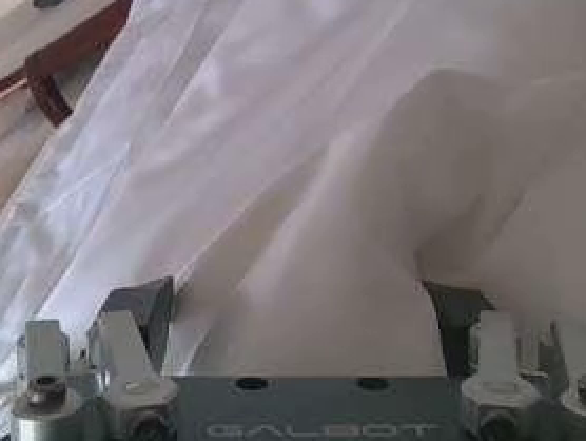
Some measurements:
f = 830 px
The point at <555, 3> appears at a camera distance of 0.36 m.
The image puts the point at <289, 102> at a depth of 0.42 m.
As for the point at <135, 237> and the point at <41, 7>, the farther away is the point at <41, 7>.
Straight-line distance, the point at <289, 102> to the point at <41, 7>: 3.34 m.
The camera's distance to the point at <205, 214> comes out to 0.40 m.
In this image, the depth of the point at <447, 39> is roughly 0.38 m.
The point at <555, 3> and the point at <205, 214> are 0.19 m apart.
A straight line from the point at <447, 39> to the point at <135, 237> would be 0.18 m long.
